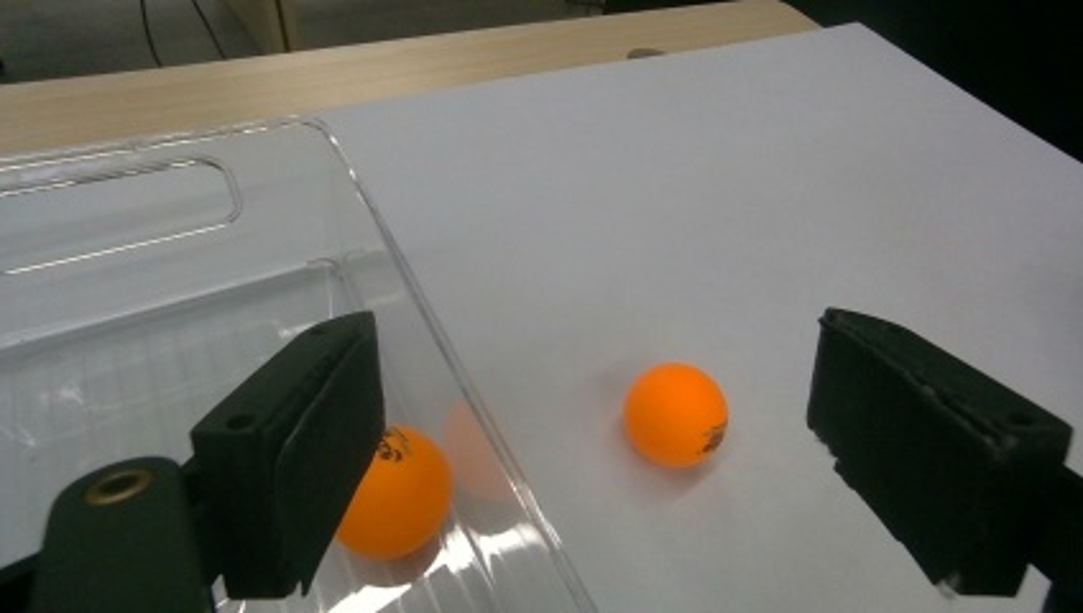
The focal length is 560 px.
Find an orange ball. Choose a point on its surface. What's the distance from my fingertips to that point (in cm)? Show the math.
Where the fingertips would meet: at (589, 343), depth ≈ 11.4 cm
Orange ball: at (675, 404), depth ≈ 20.4 cm
Forward = object depth - fingertip depth = 20.4 - 11.4 = 9.0 cm
Right of the fingertips ≈ 4.0 cm
Down from the fingertips ≈ 2.9 cm
Total distance = √(forward² + right² + down²) = √(9.0² + 4.0² + 2.9²) = 10.3 cm
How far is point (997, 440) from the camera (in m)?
0.061
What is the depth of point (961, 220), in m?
0.372
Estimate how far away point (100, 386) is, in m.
0.206
